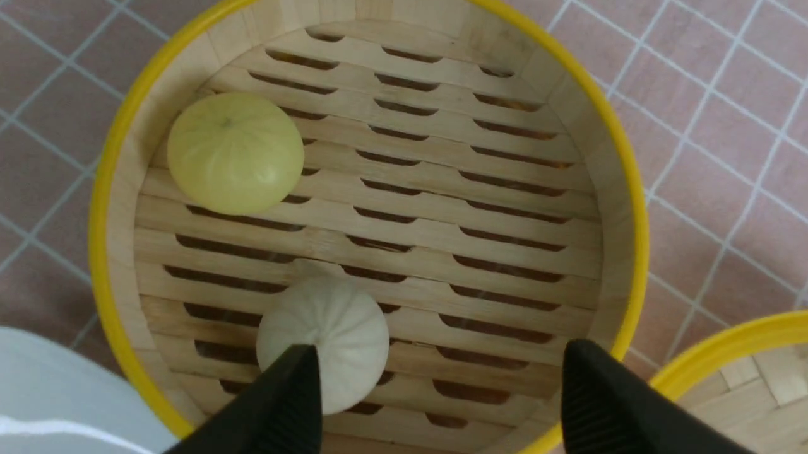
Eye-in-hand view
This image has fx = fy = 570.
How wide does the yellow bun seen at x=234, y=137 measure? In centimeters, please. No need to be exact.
5 cm

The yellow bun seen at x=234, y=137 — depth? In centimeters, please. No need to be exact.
23 cm

